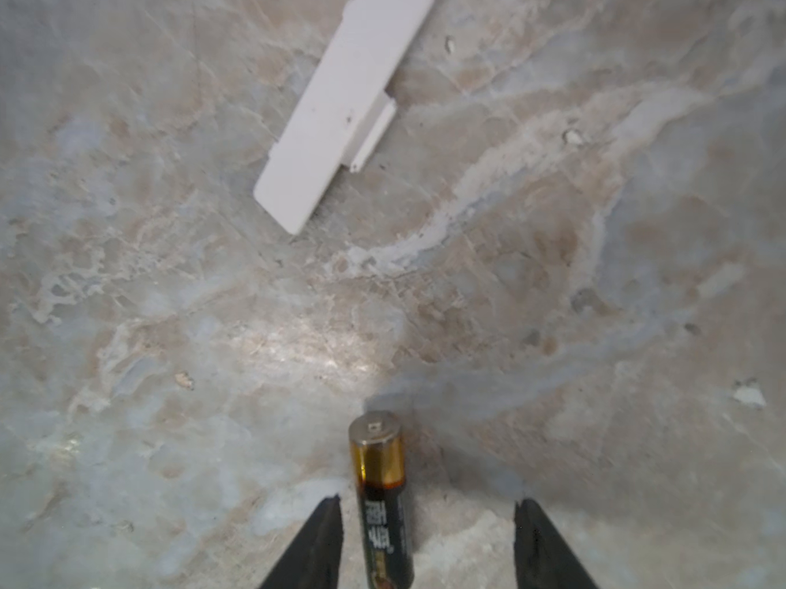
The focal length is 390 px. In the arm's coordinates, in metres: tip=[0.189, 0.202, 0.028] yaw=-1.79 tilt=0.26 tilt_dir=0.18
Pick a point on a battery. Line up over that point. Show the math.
Battery: at (375, 429)
Going straight down, the gripper lands at: (443, 471)
Error right in the image ≈ -0.018 m
Error up in the image ≈ 0.016 m
Image right, in the arm's axes = (cos(yaw), sin(yaw)) = (cos(-1.79), sin(-1.79)) = (-0.217, -0.976)
Image up, in the arm's axes = (-sin(yaw), cos(yaw)) = (0.976, -0.217)
Move = error right * image right + error up * image up = -0.018 * (-0.217, -0.976) + 0.016 * (0.976, -0.217) = (0.020, 0.014) m
Target = tip + move = (0.189, 0.202) + (0.020, 0.014) = (0.209, 0.216) m
Distance to move = sqrt(0.020^2 + 0.014^2) = 0.024 m
Lined up before the move (within 0.02 m)? 0.024 >= 0.02, so no
